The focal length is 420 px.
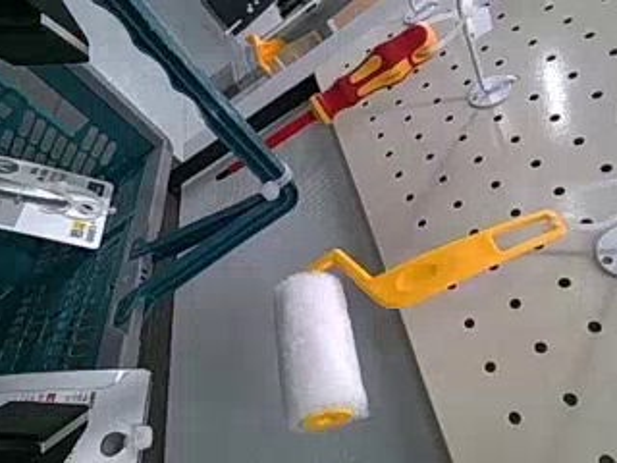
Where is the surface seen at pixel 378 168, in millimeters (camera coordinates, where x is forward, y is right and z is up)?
(373, 62, 56)

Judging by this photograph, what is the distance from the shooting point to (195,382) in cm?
40.3

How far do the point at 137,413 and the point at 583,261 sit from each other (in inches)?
9.89

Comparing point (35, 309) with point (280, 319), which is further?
point (35, 309)

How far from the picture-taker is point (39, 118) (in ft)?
1.053

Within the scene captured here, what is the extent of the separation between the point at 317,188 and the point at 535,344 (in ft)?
0.891

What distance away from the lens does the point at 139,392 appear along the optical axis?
0.193m

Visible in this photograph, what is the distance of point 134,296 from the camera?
0.233 m

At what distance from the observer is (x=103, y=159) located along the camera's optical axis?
1.150 feet

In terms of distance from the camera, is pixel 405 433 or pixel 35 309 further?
pixel 35 309

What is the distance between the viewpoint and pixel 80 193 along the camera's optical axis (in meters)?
0.322

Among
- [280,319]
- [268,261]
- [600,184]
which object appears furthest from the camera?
[268,261]

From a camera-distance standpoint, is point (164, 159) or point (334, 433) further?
point (164, 159)

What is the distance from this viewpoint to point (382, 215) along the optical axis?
34.3cm

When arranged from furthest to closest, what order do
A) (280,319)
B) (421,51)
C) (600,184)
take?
1. (421,51)
2. (600,184)
3. (280,319)

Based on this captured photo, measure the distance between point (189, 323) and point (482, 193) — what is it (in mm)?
325

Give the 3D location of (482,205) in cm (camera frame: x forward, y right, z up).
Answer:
(29.6, 12.3, 1.8)

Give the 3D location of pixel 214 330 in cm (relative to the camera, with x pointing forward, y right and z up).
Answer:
(42.7, -9.6, -10.3)

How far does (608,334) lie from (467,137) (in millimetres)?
177

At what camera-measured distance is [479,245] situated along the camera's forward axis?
20.2 centimetres

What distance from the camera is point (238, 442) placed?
1.119ft

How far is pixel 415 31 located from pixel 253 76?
0.714 ft

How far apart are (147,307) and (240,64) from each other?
1.117 ft
